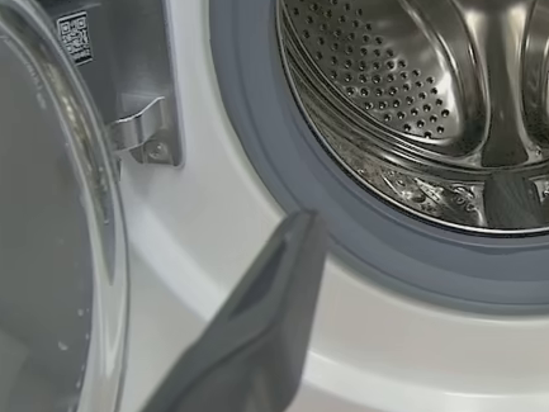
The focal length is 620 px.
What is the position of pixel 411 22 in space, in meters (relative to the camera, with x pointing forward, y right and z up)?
(0.600, 0.129, 0.182)

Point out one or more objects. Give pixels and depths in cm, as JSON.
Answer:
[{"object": "perforated steel drum", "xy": [502, 5], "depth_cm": 56.8}, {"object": "steel hinge", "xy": [128, 29], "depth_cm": 29.6}]

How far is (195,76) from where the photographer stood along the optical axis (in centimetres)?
32.3

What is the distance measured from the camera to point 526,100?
0.608m

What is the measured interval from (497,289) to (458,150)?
1.067 feet

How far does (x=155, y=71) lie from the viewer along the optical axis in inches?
12.45

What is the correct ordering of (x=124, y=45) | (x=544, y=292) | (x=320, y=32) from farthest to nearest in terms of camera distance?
(x=320, y=32)
(x=544, y=292)
(x=124, y=45)

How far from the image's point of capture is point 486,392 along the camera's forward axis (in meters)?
0.409

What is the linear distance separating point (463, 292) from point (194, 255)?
6.13 inches

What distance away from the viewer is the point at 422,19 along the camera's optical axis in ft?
1.968

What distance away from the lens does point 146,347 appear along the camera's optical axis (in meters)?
0.404

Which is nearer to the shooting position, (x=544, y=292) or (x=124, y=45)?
(x=124, y=45)

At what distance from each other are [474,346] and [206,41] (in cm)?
24.5

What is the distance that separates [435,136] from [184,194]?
378 mm

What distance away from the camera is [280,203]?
0.349 meters

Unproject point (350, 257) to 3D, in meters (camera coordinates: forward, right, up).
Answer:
(0.361, 0.042, -0.029)

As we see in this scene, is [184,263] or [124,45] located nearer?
[124,45]

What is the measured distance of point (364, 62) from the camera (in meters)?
0.621
